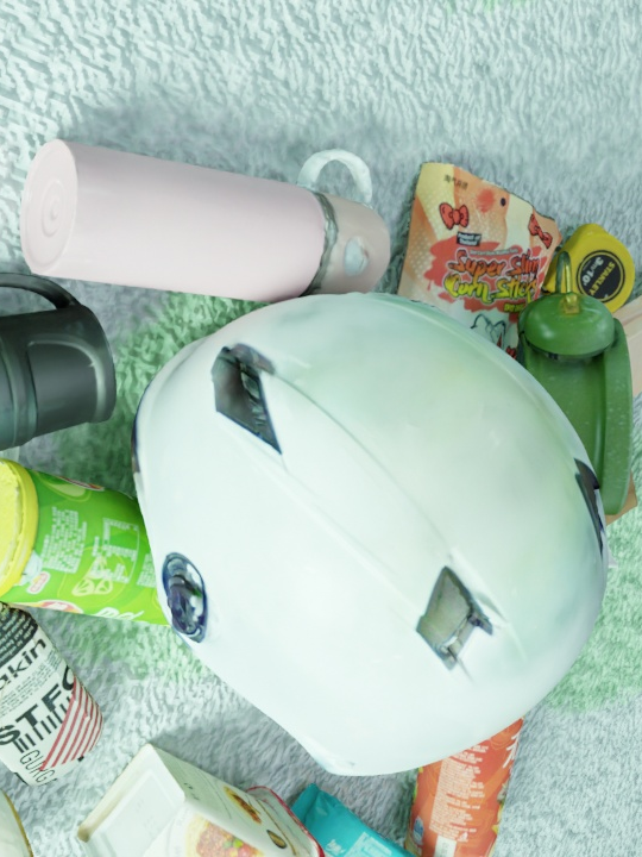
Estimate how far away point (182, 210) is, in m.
0.54
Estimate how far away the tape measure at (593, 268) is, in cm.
74.6
